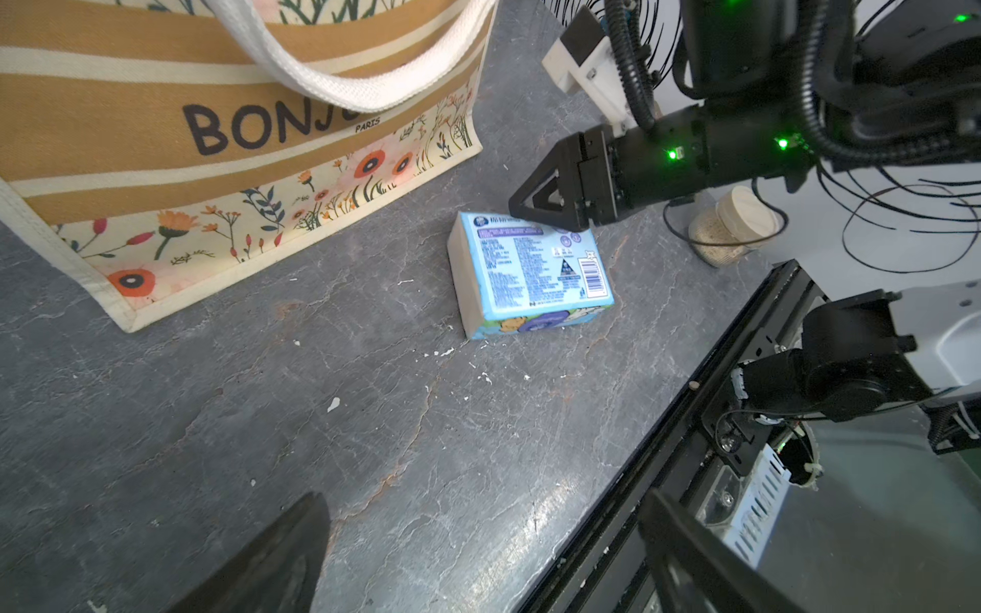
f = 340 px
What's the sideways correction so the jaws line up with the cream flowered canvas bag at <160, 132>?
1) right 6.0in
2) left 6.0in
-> 2)
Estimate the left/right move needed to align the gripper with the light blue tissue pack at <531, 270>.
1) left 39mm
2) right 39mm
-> 2)
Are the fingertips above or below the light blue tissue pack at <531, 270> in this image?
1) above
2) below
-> 2)
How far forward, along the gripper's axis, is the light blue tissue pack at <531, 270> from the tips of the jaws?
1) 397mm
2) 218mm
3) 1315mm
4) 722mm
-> 2)
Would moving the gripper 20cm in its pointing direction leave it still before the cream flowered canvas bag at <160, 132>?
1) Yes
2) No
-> 2)
